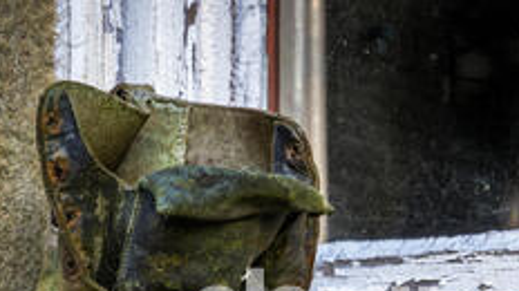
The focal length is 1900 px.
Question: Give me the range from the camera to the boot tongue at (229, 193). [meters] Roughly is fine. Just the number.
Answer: 1.04

